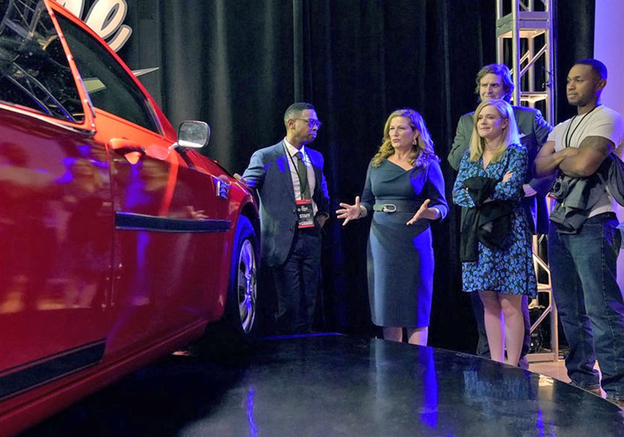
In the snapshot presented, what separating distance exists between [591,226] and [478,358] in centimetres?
116

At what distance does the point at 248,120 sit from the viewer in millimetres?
4598

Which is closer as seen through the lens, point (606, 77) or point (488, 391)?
point (488, 391)

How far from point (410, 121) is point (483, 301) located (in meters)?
1.04

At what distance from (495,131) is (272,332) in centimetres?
226

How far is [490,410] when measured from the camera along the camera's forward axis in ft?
4.66

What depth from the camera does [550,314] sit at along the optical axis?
4152 mm

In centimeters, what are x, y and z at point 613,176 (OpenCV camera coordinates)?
(136, -19, 274)

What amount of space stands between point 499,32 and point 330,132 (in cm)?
138

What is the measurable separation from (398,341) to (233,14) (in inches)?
125

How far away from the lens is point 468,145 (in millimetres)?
3453

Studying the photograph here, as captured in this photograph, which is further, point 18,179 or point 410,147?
point 410,147

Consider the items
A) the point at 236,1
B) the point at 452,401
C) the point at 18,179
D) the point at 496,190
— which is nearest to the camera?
the point at 18,179

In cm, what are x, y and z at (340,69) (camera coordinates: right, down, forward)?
(22, -116, 470)

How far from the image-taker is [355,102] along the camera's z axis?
4699 millimetres

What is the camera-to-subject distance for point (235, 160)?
15.0 feet

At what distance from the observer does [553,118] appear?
4066mm

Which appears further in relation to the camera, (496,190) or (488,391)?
(496,190)

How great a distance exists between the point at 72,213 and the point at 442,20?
4.24 m

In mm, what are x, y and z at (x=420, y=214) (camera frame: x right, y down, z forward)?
(563, -22, 3143)

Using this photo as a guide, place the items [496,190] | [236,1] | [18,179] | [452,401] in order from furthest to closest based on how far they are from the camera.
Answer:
[236,1]
[496,190]
[452,401]
[18,179]

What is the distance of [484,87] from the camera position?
342 cm

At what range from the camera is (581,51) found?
474 centimetres
